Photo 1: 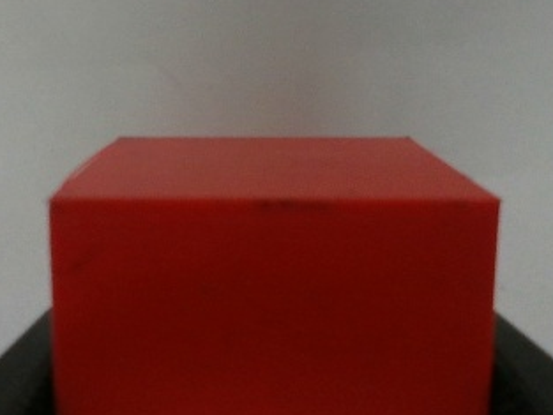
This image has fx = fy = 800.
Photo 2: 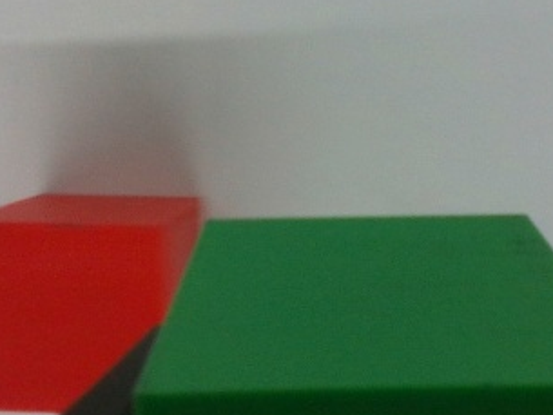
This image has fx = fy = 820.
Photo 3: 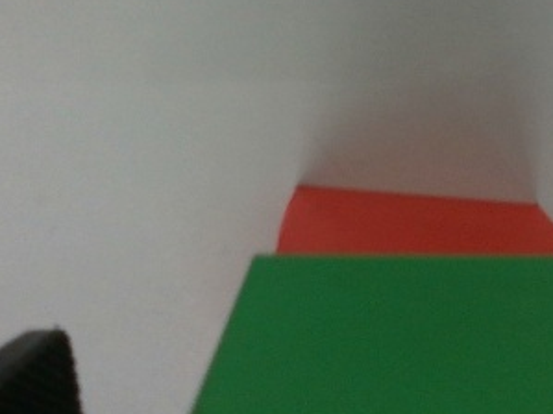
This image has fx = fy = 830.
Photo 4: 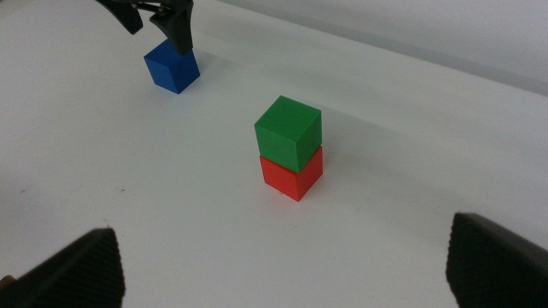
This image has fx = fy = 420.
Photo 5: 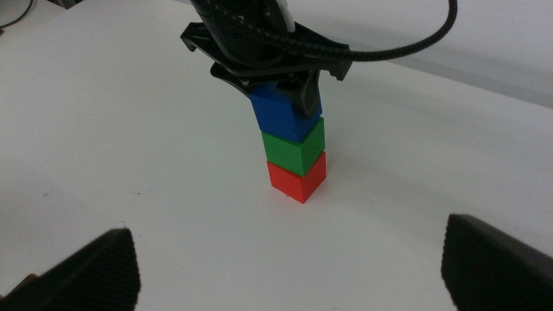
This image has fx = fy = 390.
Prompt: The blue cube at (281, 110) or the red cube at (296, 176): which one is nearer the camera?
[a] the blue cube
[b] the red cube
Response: [a] the blue cube

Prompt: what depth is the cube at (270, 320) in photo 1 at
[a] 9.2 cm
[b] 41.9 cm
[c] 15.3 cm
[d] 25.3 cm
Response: [a] 9.2 cm

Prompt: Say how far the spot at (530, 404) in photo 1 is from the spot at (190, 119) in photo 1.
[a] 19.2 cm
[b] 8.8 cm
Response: [b] 8.8 cm

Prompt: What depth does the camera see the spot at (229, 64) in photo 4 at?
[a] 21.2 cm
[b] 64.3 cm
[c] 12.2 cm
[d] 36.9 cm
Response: [b] 64.3 cm

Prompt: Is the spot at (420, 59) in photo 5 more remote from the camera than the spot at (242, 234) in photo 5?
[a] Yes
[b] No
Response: [a] Yes

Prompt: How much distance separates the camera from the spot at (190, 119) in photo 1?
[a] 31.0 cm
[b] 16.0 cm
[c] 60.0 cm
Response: [b] 16.0 cm

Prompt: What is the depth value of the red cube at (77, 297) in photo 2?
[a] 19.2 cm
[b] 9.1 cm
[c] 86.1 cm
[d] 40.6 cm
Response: [a] 19.2 cm

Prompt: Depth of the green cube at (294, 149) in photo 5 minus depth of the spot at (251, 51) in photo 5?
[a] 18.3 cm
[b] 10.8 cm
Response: [b] 10.8 cm

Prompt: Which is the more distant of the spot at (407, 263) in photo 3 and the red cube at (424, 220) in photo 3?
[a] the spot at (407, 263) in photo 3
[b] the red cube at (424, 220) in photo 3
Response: [b] the red cube at (424, 220) in photo 3

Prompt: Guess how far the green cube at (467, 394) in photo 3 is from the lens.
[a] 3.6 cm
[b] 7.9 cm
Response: [b] 7.9 cm

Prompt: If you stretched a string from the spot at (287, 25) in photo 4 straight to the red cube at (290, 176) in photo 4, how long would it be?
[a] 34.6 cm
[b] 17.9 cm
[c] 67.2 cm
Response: [a] 34.6 cm

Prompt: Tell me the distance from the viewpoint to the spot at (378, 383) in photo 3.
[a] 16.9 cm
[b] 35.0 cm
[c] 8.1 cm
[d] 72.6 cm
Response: [c] 8.1 cm

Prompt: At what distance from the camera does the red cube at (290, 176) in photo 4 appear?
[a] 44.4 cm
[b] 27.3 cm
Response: [a] 44.4 cm

